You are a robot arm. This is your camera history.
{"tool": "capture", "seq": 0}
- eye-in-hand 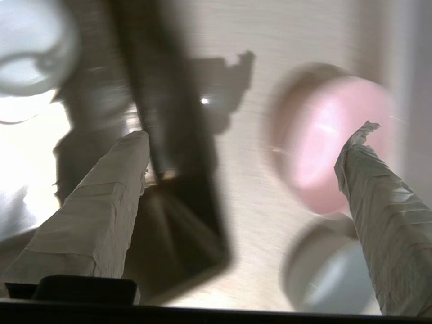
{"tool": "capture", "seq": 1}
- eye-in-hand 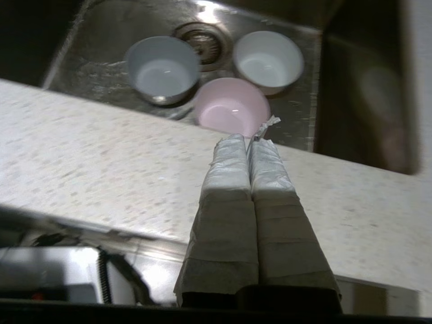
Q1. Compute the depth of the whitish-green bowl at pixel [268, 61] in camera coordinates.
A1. 56.5 centimeters

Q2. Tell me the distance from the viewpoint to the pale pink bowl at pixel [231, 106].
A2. 51.2 centimeters

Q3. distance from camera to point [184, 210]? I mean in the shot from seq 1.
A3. 22.5 centimeters

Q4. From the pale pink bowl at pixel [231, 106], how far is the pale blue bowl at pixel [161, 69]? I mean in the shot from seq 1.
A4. 14.6 centimeters

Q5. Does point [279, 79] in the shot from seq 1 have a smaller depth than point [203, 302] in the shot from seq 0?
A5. No

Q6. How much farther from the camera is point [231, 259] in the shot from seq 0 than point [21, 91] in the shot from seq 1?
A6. 5.5 centimeters

